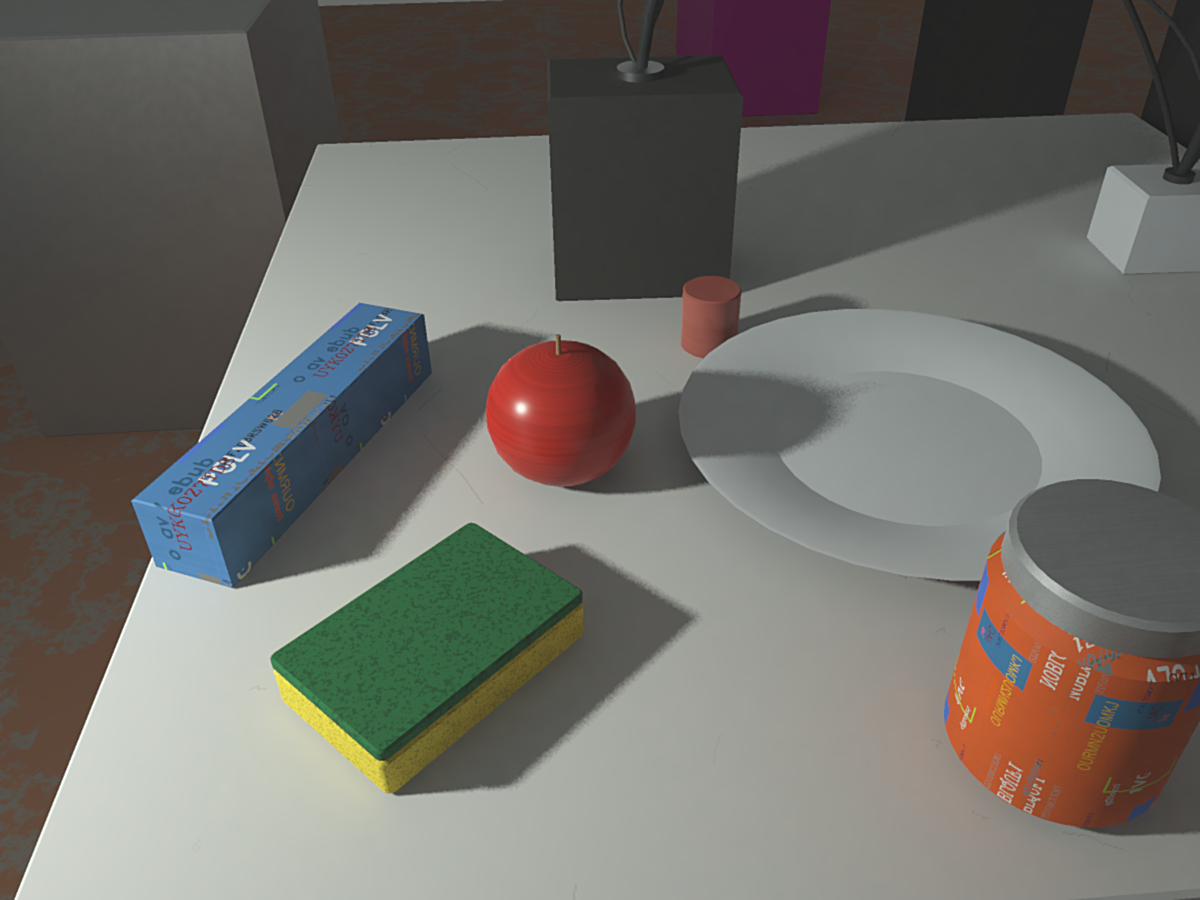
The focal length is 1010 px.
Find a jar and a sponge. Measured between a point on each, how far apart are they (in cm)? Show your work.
Jar: pixel (1082, 653), depth ≈ 30.8 cm
Sponge: pixel (428, 653), depth ≈ 38.7 cm
Difference across the image ≈ 21.4 cm
Depth difference = 38.7 - 30.8 = 7.9 cm
Distance = √(difference across the image² + depth difference²) = √(21.4² + 7.9²) = 22.8 cm
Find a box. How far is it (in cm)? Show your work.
Location: (283, 446)
Edge pixels: (251, 396), (328, 484)
Apparent size = √((328 - 251)² + (484 - 396)²) = 117 px
True size ≈ 5.8 cm
Depth = focal length × true size / apparent size = 1010 × 5.8 / 117 = 50.1 cm
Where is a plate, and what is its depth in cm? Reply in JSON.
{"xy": [900, 434], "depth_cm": 53.6}
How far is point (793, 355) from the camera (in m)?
0.59
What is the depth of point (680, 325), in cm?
64.0
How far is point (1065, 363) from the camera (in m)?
0.57
